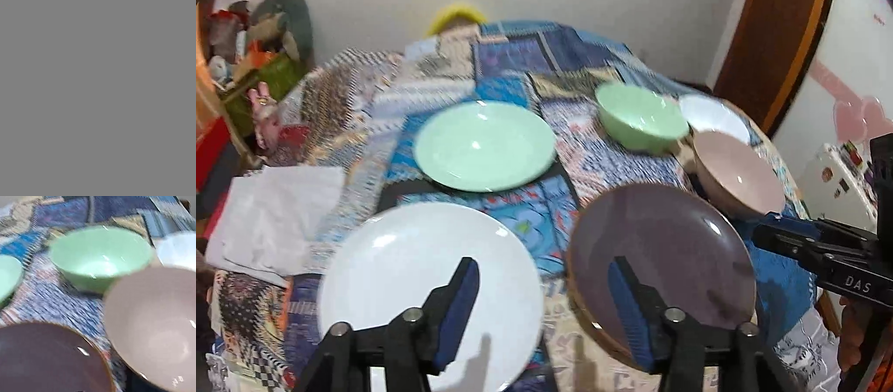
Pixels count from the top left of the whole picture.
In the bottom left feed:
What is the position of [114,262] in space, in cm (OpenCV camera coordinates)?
(2.7, -5.2, 35.7)

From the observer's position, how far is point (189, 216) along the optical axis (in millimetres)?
639

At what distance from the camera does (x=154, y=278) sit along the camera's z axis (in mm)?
249

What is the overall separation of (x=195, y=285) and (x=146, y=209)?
0.426 metres

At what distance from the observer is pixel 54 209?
740 mm

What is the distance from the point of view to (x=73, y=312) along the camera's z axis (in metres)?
0.264

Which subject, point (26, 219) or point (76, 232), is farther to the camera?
point (26, 219)

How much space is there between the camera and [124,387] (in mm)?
190

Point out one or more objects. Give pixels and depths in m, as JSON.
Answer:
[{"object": "pink bowl", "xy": [182, 329], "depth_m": 0.236}, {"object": "green bowl", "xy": [99, 257], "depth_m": 0.366}]

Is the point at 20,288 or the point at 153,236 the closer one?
the point at 20,288

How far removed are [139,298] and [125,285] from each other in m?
0.021

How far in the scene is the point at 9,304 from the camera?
0.311 m

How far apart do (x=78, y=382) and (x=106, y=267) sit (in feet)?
0.674

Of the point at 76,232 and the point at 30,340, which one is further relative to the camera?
the point at 76,232

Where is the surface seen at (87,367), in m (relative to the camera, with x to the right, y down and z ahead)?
(-0.008, 0.065, 0.191)

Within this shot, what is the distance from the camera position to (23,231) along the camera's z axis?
675 mm

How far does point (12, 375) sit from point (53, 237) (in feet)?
1.178

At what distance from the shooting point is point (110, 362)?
0.691 feet
